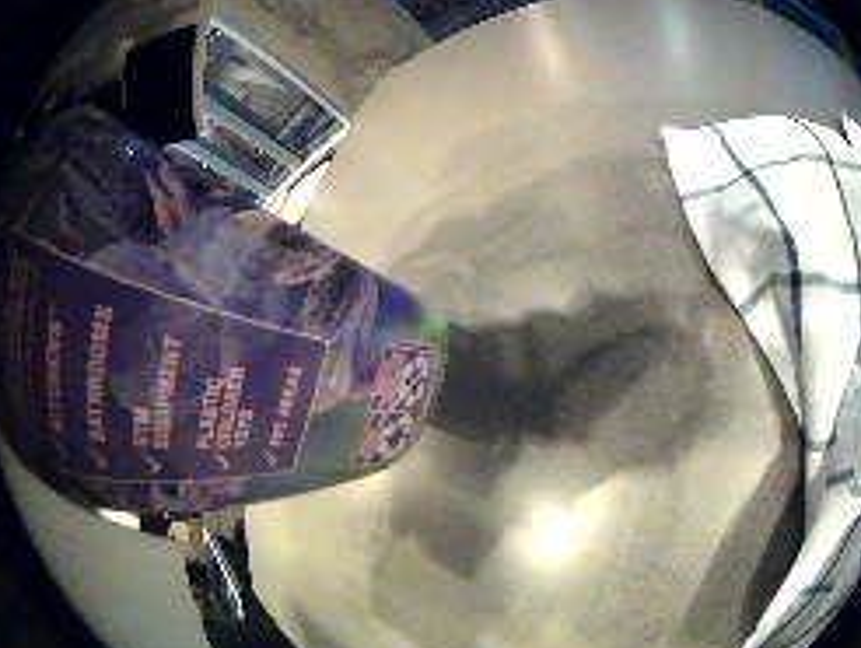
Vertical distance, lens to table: 11.5 cm.
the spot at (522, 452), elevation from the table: 0.0 cm.
